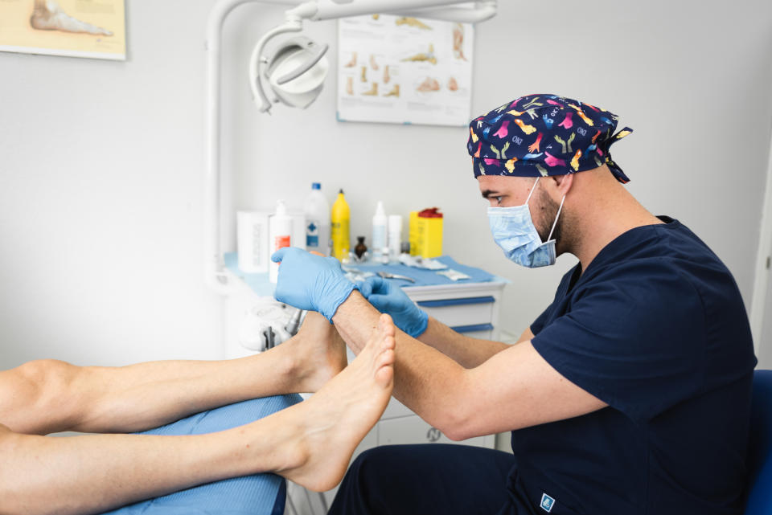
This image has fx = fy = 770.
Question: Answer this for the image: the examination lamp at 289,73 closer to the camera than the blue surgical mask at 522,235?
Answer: No

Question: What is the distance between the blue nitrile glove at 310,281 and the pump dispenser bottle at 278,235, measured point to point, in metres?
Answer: The distance is about 0.508 m.

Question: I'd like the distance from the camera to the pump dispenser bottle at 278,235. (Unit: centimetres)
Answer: The pump dispenser bottle at 278,235 sits about 167.7 cm away.

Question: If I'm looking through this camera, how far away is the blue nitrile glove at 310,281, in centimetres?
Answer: It's about 119.0 cm away.

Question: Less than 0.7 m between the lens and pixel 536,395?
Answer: No

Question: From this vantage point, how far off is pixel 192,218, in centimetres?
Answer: Roughly 188.7 cm.

